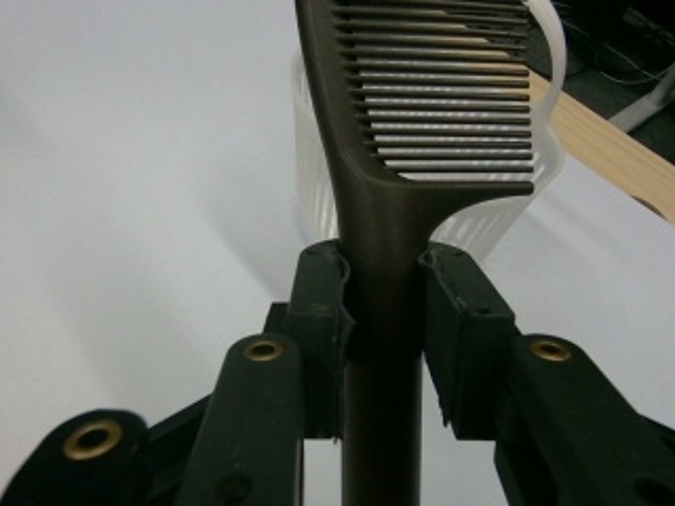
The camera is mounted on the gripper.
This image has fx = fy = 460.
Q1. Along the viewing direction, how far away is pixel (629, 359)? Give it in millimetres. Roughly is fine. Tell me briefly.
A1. About 257 mm from the camera.

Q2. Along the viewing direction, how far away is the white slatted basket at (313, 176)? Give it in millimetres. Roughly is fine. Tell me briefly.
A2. About 245 mm from the camera.

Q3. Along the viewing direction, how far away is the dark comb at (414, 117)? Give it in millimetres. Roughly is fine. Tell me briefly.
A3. About 82 mm from the camera.

